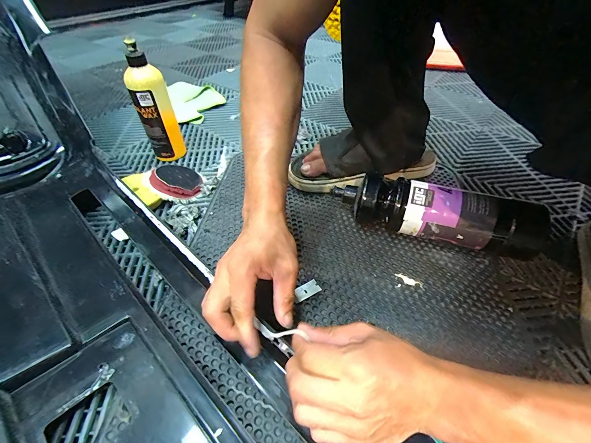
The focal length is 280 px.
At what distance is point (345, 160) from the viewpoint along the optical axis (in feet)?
1.605

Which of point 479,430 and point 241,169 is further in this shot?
point 241,169

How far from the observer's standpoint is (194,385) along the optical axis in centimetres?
29.8

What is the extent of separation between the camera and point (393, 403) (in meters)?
0.210

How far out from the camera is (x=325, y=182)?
1.639ft

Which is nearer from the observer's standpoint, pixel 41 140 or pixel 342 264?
pixel 342 264

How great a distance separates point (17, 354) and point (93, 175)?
32.6 cm

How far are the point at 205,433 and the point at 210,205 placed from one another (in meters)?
0.321

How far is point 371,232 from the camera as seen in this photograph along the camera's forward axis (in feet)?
1.466

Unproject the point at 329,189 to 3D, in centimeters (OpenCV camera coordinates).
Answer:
(6.1, -5.7, 50.6)

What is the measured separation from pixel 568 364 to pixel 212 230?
1.586ft

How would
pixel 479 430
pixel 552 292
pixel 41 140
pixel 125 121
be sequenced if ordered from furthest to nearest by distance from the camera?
pixel 125 121, pixel 41 140, pixel 552 292, pixel 479 430

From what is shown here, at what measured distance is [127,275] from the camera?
0.400m

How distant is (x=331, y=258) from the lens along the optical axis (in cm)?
41.2

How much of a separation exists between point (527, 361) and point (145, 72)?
672 mm

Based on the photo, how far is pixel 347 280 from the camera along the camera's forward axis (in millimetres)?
388

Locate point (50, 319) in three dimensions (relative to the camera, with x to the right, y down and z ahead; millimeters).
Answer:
(-283, 113, 325)

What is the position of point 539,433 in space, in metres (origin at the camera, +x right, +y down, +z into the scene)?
(0.158, 0.138, 0.183)

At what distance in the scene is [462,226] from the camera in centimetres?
37.3

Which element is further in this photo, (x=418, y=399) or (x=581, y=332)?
(x=581, y=332)

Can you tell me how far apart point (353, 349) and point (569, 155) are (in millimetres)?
430

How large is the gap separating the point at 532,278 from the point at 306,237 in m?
0.320

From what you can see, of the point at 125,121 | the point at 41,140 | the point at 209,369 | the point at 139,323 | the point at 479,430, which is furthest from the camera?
the point at 125,121
